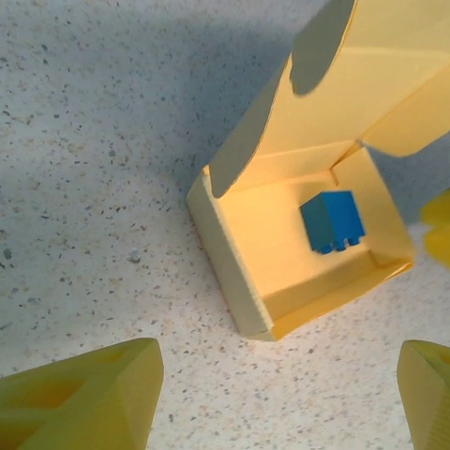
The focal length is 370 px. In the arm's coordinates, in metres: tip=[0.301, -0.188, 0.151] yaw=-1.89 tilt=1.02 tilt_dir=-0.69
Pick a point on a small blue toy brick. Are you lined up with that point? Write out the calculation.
Small blue toy brick: at (334, 227)
Where the gripper would land if lowered vertically: (152, 377)
Offset right in the picture ≈ 0.108 m
Offset up in the picture ≈ 0.105 m
Picture right, in the arm's axes = (cos(yaw), sin(yaw)) = (cos(-1.89), sin(-1.89)) = (-0.314, -0.949)
Picture up, in the arm's axes = (-sin(yaw), cos(yaw)) = (0.949, -0.314)
Move = offset right × picture right + offset up × picture up = 0.108 × (-0.314, -0.949) + 0.105 × (0.949, -0.314) = (0.066, -0.135) m
Goal = tip + move = (0.301, -0.188) + (0.066, -0.135) = (0.367, -0.323) m
Distance to move = √(0.066² + (-0.135)²) = 0.150 m
Lined up (within 0.02 m)? 0.150 ≥ 0.02, so no
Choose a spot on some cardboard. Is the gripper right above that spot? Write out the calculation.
Cardboard: at (371, 74)
Where the gripper would land if lowered vertically: (152, 377)
Offset right in the picture ≈ 0.068 m
Offset up in the picture ≈ 0.152 m
Picture right, in the arm's axes = (cos(yaw), sin(yaw)) = (cos(-1.89), sin(-1.89)) = (-0.314, -0.949)
Picture up, in the arm's axes = (-sin(yaw), cos(yaw)) = (0.949, -0.314)
Move = offset right × picture right + offset up × picture up = 0.068 × (-0.314, -0.949) + 0.152 × (0.949, -0.314) = (0.123, -0.112) m
Goal = tip + move = (0.301, -0.188) + (0.123, -0.112) = (0.424, -0.300) m
Distance to move = √(0.123² + (-0.112)²) = 0.166 m
Lined up (within 0.02 m)? 0.166 ≥ 0.02, so no
